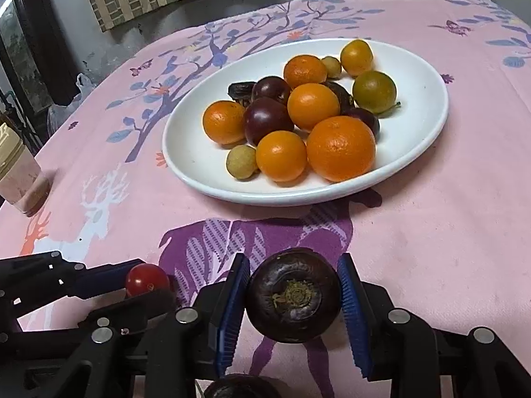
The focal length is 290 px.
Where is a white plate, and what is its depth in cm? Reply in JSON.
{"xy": [416, 117], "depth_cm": 22.5}
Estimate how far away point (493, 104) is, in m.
0.218
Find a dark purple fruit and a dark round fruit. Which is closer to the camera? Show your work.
Dark purple fruit: at (267, 114), depth ~ 21.6 cm
Dark round fruit: at (293, 294), depth ~ 10.2 cm
Comparison: 10.2 < 21.6
Answer: dark round fruit
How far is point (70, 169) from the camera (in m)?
0.327
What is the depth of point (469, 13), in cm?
40.0
